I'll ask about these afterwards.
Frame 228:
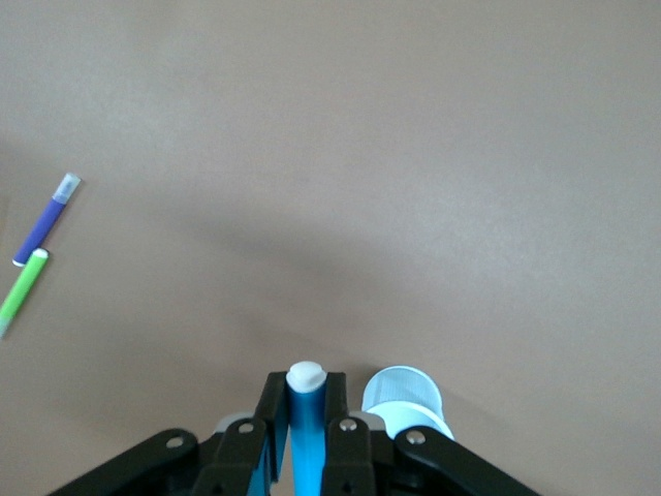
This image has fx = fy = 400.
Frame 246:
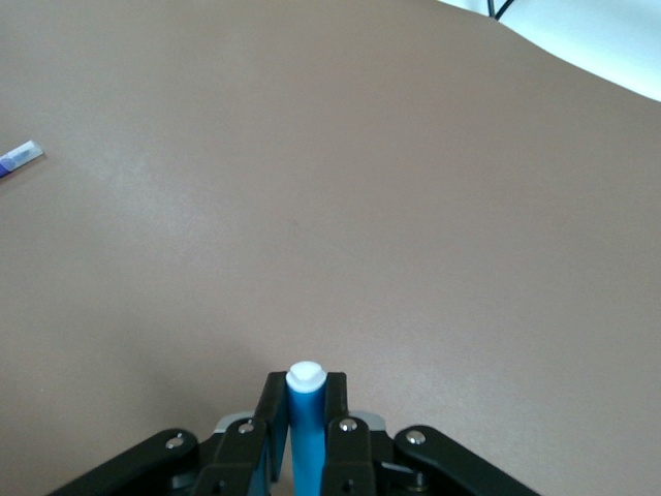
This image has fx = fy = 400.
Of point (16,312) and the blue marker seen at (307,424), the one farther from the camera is point (16,312).
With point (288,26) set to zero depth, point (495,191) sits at -9.1 cm.
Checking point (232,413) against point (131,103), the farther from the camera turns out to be point (131,103).
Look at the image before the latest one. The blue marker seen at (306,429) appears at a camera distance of 14.8 cm.
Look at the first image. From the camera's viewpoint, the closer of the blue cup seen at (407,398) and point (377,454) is point (377,454).
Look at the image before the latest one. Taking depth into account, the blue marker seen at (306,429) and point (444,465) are 6.5 cm apart.
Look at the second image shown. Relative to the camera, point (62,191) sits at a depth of 38.8 cm.
